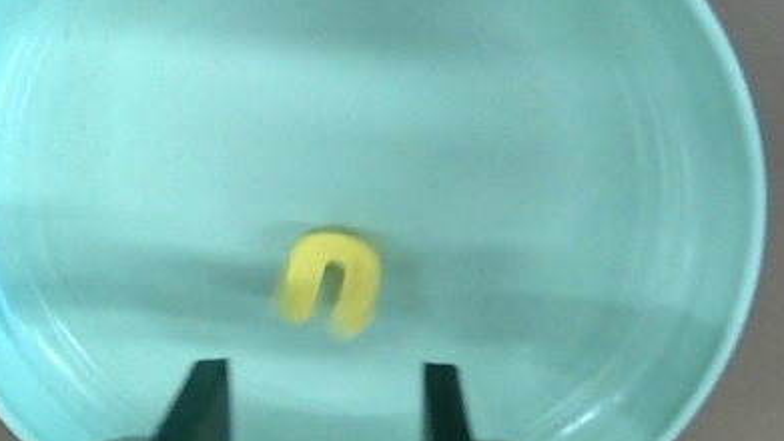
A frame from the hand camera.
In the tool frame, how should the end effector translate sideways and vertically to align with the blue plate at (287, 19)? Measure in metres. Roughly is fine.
left by 0.01 metres; up by 0.08 metres
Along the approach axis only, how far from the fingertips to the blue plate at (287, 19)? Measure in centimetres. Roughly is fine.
3 centimetres
